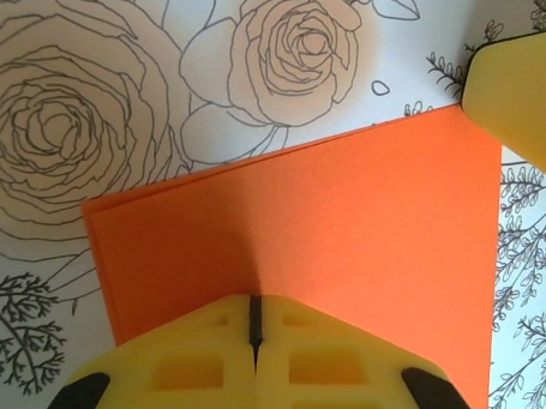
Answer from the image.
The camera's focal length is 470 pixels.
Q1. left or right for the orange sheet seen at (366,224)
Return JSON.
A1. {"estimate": "right"}

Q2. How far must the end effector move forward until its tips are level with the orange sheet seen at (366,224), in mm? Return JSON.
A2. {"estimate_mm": 14}

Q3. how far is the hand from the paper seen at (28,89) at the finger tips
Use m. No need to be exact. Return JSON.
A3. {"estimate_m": 0.06}

